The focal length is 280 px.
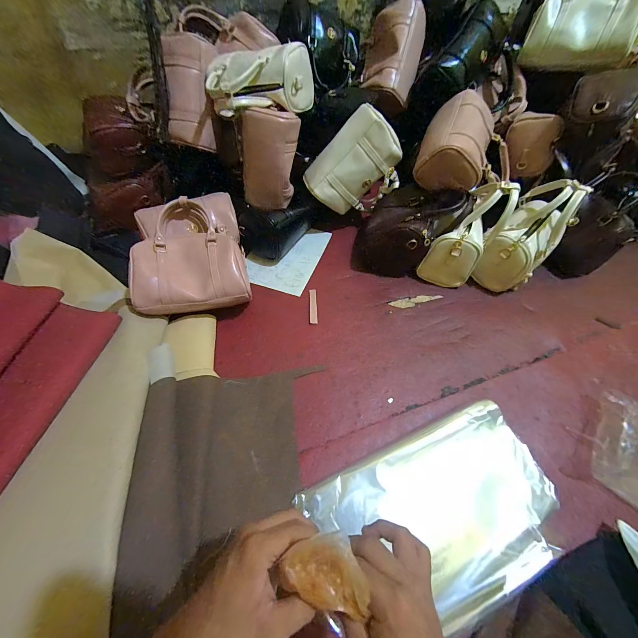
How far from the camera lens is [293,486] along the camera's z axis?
1.543 feet

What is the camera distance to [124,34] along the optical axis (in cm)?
75.4

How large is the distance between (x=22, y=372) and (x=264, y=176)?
0.626 m

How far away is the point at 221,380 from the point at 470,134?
0.771 metres

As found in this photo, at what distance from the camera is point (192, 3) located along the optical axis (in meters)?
0.740

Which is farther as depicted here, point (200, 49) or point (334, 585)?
point (200, 49)

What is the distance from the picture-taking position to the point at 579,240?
0.762 meters

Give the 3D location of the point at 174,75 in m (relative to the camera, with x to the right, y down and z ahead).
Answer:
(-0.335, -0.567, 0.658)

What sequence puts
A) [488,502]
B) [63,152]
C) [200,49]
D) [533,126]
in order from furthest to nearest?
[63,152] > [533,126] > [200,49] > [488,502]

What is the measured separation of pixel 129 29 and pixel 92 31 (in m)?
0.087

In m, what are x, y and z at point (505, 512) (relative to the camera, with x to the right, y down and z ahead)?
(0.295, 0.306, 0.447)

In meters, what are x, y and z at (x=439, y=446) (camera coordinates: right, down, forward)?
(0.204, 0.215, 0.478)

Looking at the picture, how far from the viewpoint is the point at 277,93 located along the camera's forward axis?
24.95 inches

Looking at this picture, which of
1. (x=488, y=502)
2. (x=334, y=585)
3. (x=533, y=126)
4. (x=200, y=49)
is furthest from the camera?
(x=533, y=126)

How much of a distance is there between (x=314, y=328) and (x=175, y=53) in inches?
27.47

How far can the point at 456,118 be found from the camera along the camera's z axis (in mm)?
649

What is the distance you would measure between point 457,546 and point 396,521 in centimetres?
9.3

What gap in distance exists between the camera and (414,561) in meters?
0.252

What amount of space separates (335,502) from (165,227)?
64.8cm

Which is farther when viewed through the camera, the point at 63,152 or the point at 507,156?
the point at 63,152

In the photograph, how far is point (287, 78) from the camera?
0.624 meters

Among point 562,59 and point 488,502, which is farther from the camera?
point 562,59

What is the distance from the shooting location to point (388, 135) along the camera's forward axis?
25.78 inches
